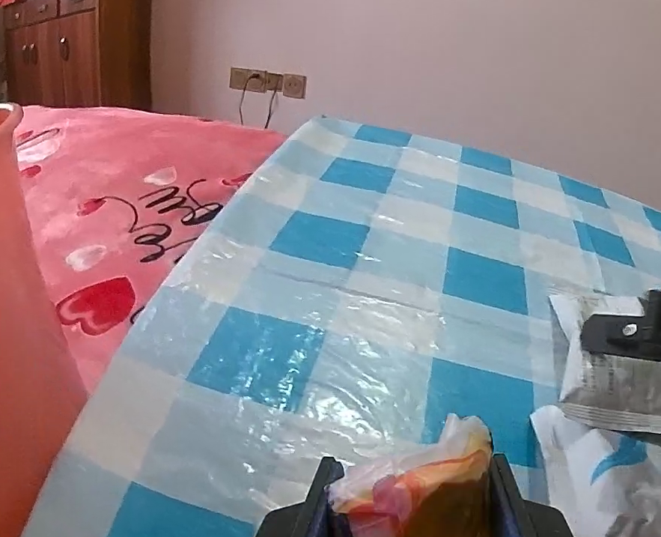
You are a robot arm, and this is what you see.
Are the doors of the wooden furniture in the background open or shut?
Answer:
They are shut.
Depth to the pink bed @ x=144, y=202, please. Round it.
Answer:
58cm
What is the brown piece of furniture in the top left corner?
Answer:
It is a wooden cabinet with drawers and doors.
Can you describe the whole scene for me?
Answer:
A table with a shiny checked cover stands beside a bed with a pink, heart-patterned blanket in a room with a plain pale wall. A gripper at the bottom holds a colourful plastic packet, and more packets lie at the right. Part of a large orange-pink object shows at the left edge.
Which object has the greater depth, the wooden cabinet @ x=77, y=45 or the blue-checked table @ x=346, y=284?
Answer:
The wooden cabinet
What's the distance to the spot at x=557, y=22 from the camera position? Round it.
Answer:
115cm
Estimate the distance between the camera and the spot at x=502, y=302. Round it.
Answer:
28cm
